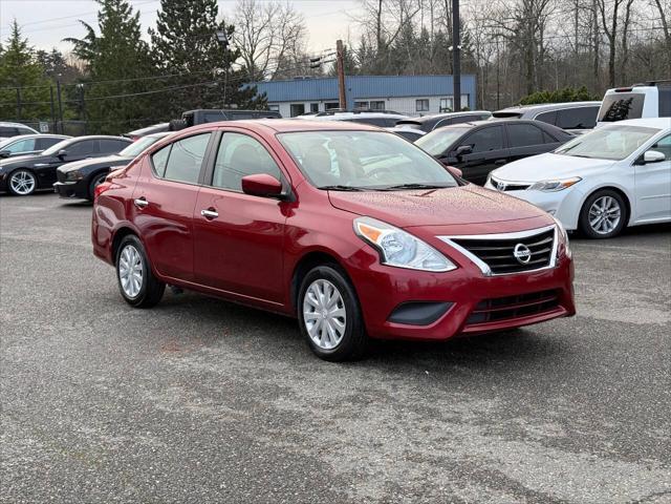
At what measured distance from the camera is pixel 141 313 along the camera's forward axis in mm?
7180

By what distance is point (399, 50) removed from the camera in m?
77.1

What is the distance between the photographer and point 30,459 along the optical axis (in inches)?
159

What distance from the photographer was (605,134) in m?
11.6

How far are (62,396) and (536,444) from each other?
2.81 m

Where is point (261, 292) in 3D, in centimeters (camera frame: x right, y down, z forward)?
(-53, 29, 588)

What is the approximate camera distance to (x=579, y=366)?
528 cm

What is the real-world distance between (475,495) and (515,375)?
173 centimetres

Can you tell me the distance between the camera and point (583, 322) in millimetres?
6434

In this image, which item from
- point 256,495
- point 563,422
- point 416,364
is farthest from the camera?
point 416,364

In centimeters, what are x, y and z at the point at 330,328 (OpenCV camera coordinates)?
(-3, 50, 539)

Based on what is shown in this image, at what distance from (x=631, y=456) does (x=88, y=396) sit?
3079mm

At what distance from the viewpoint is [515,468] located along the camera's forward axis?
12.3 ft

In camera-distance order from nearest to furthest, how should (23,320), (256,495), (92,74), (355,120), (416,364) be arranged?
(256,495) → (416,364) → (23,320) → (355,120) → (92,74)

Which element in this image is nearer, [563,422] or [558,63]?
[563,422]

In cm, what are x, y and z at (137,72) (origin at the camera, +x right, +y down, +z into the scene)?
(-1349, -1220, 5603)

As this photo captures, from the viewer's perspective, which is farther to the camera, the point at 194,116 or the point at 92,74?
the point at 92,74

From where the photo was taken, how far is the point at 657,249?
9930 mm

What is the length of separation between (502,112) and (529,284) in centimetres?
1249

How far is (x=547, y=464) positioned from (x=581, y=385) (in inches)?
48.7

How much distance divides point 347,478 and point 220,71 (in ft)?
170

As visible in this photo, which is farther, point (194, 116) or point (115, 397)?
point (194, 116)

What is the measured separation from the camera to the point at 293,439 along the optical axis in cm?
418
